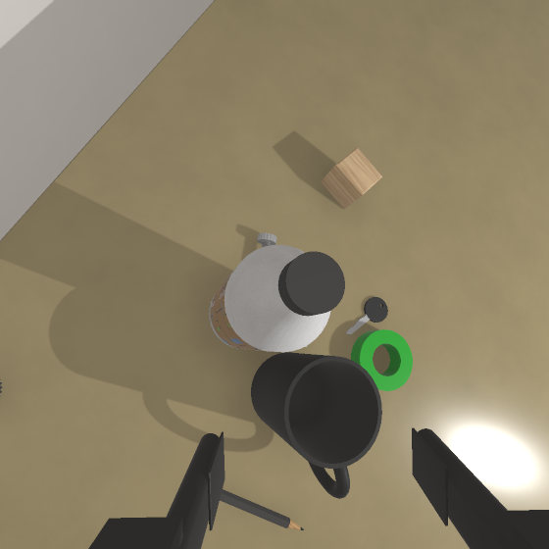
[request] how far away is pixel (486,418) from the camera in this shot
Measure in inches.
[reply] 15.4in
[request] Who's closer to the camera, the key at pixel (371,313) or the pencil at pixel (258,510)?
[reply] the pencil
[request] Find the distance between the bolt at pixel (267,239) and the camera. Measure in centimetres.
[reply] 34.2cm
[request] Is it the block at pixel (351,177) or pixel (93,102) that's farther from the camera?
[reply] pixel (93,102)
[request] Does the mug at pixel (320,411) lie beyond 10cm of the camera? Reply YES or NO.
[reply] YES
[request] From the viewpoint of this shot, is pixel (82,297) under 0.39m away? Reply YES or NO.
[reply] YES
